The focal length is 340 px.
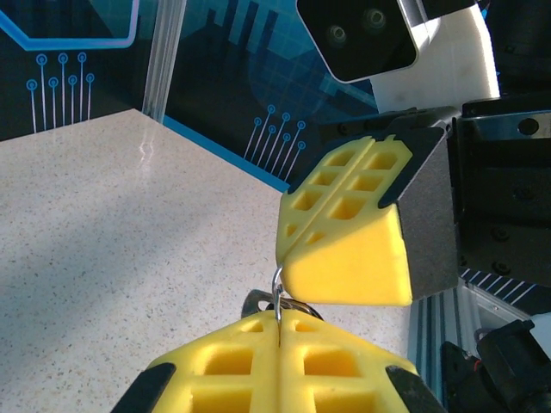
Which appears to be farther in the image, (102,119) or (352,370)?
(102,119)

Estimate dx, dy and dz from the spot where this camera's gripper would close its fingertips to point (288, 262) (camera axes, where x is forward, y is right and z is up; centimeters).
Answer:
(0.8, 0.3, 1.7)

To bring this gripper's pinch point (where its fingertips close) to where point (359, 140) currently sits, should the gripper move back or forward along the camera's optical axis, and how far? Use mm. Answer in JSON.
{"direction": "forward", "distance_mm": 39}

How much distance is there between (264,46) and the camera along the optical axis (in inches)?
26.01

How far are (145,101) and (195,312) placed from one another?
1.854 ft

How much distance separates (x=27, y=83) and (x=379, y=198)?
2.047 feet

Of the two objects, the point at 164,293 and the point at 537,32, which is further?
the point at 164,293

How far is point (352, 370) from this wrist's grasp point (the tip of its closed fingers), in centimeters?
3.0

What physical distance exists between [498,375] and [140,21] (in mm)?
809

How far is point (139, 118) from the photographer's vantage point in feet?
2.429

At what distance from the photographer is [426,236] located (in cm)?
10.6

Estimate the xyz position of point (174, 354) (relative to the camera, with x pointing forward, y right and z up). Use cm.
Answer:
(6.7, -2.0, -3.0)

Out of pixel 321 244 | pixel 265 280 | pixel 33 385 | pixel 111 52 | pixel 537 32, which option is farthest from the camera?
pixel 111 52

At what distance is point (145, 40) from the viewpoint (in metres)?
0.691

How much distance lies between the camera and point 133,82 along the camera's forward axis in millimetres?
721

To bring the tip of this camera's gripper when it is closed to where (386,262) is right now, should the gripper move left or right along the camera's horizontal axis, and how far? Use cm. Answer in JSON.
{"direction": "right", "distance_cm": 3.2}

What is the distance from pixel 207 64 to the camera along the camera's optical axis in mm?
723

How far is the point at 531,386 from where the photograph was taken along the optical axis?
1.115 feet

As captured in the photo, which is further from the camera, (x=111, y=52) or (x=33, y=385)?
(x=111, y=52)

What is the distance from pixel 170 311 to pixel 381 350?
379mm

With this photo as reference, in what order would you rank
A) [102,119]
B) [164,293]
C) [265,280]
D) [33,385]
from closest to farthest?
[33,385] < [164,293] < [265,280] < [102,119]

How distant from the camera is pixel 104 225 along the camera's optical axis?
0.469 meters

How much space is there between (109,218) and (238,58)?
41.8 centimetres

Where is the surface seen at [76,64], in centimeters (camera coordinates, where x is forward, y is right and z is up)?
(57.9, -34.8, 24.8)

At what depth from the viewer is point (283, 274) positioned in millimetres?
103

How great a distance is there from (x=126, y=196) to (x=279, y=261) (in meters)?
0.489

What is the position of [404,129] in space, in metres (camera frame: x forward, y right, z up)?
(0.122, 0.047, 0.028)
